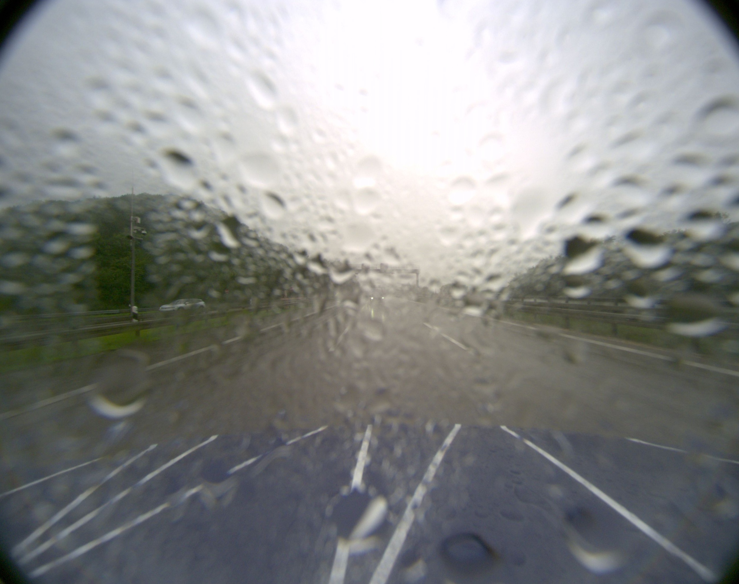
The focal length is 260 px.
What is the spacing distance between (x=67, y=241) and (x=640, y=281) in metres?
120

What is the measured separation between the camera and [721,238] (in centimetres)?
3520

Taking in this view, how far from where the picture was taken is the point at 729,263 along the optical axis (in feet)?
106

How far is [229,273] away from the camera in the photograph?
51588 millimetres

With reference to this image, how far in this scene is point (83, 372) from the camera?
20.0 ft

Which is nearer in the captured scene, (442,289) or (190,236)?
(442,289)

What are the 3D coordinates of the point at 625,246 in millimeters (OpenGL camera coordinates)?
(47449, 8951, -48355)

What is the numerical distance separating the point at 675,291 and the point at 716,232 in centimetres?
887

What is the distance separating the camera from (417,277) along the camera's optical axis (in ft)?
171

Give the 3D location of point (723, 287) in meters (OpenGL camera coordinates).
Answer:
(44.43, 0.96, -32.68)

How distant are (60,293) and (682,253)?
10328 centimetres

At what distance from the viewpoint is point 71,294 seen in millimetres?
50095

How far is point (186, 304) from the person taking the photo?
26244 mm

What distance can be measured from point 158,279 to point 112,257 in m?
16.2

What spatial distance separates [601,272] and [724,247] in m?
14.1

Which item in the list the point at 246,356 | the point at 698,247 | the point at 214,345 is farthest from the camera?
the point at 698,247

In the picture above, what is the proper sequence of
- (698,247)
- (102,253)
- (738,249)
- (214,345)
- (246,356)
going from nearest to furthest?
1. (246,356)
2. (214,345)
3. (738,249)
4. (698,247)
5. (102,253)

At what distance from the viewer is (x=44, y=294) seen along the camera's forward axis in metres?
46.5

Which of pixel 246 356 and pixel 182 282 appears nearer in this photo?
pixel 246 356

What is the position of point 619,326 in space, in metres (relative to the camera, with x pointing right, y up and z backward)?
(7.23, -0.90, -7.54)

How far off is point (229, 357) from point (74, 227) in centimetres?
9324

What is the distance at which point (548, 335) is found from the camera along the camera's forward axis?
907 cm
